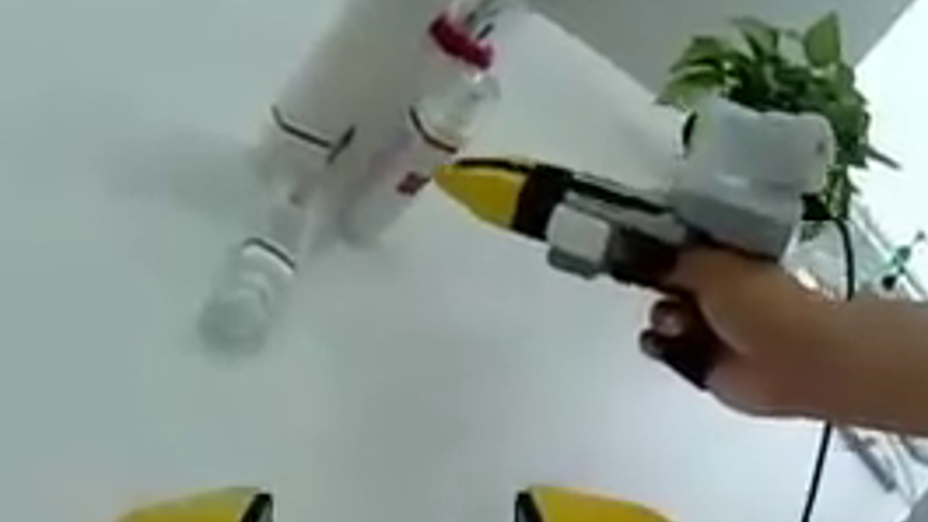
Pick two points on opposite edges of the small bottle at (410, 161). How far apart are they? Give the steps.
Physical size ≈ 12.9 cm
Edge pixels: (371, 240), (473, 40)
Apparent size = √((473 - 371)² + (240 - 40)²) = 225 px
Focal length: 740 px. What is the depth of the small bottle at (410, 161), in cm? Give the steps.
Depth = focal length × physical size / apparent size = 740 × 12.9 / 225 = 42.4 cm
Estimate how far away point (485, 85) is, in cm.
40.0
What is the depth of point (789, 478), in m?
0.572
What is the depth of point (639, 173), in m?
1.007
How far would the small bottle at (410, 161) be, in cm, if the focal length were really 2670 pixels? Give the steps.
Depth = focal length × physical size / apparent size = 2670 × 12.9 / 225 = 153.1 cm
